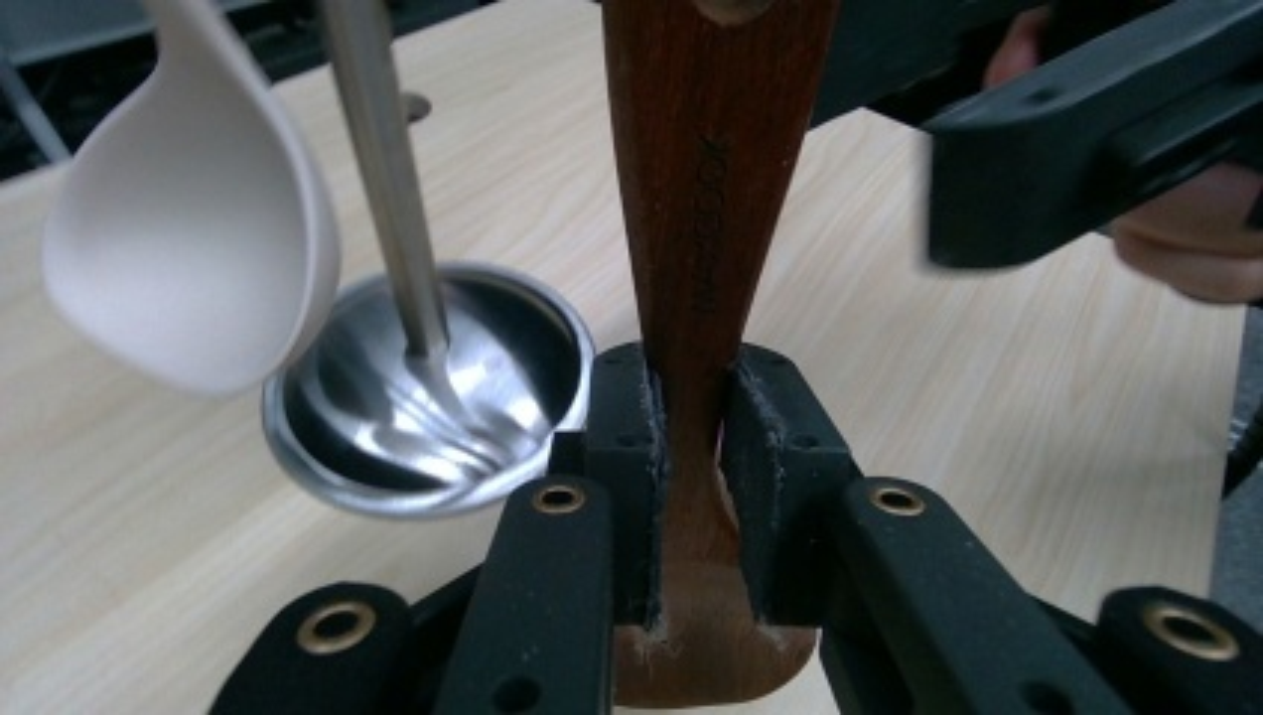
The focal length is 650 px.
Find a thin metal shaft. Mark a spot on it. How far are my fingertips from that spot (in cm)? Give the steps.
Where the fingertips would meet: pixel (686, 400), depth ≈ 11.4 cm
Thin metal shaft: pixel (379, 171), depth ≈ 21.3 cm
Ahead = object depth - fingertip depth = 21.3 - 11.4 = 9.9 cm
Right of the fingertips ≈ -9.3 cm
Down from the fingertips ≈ -6.9 cm
Total distance = sqrt(ahead^2 + right^2 + down^2) = sqrt(9.9^2 + (-9.3)^2 + (-6.9)^2) = 15.2 cm
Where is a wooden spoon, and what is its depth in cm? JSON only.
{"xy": [713, 61], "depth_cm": 6.8}
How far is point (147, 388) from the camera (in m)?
0.284
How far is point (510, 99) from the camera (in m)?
0.471
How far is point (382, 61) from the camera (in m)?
0.190
